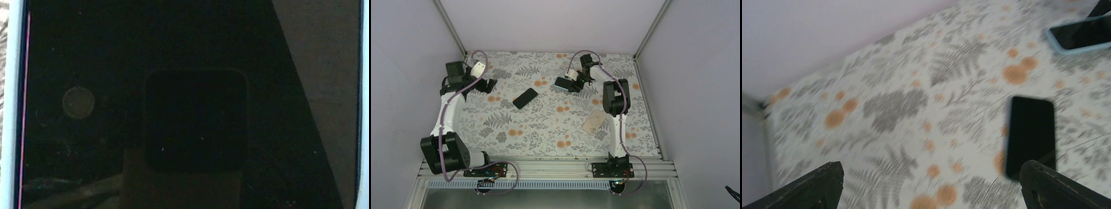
range to the blue phone case at (364,56): 9.9 cm
the surface at (363,29) depth (from camera): 9.9 cm
the surface at (248,145) camera range: 9.6 cm
distance camera to the surface at (81,144): 9.5 cm
the surface at (225,44) distance to camera: 9.8 cm
camera depth of the surface at (97,201): 9.4 cm
distance camera to the surface at (31,50): 9.7 cm
